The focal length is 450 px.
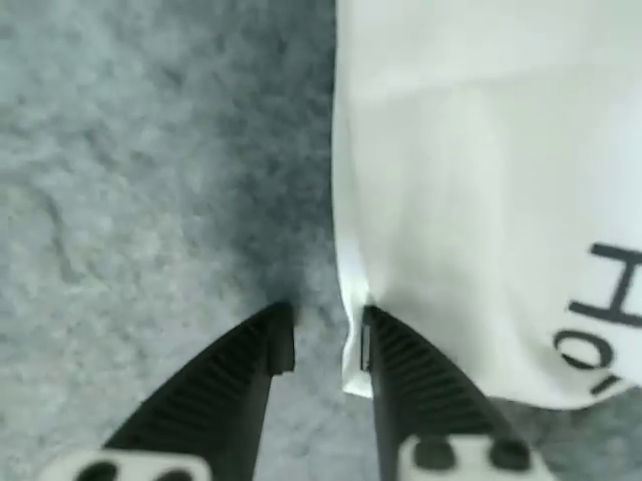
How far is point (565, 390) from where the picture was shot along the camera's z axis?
5.41 inches

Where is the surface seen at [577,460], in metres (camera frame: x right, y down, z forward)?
(0.090, 0.076, 0.157)

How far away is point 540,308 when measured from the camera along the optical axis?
0.132 meters

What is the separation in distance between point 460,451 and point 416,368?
0.088 ft

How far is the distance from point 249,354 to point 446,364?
46mm

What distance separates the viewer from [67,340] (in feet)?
0.463

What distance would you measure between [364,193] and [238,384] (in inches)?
2.39

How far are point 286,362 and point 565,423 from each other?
0.319ft

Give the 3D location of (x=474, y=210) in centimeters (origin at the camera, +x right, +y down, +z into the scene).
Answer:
(4.3, -0.9, 12.6)

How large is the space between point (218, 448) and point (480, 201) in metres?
0.090

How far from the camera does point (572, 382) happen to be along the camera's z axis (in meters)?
0.137

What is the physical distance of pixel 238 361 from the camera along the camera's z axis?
105mm

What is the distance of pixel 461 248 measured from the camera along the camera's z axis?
130 mm

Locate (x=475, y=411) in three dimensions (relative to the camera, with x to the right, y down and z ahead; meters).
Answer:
(0.031, 0.033, 0.089)

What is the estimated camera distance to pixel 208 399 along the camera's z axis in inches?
3.67

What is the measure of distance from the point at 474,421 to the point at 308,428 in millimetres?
88

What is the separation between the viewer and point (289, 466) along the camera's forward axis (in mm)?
169

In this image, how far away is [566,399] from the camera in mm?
138
